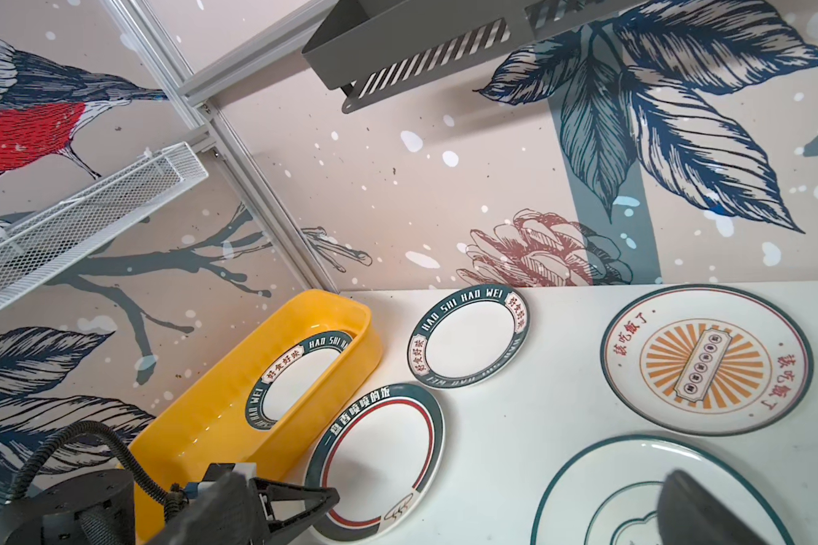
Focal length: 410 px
How far is the white sunburst plate located at column 705, row 356 displaced sideways from the gripper fingers (mm)? Return JSON. Count right as positive.
Answer: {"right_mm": 254}
From the fingertips, how far forward (along the gripper axis) is the white sunburst plate located at column 705, row 356 (mm)? Return JSON.
Answer: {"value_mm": 263}
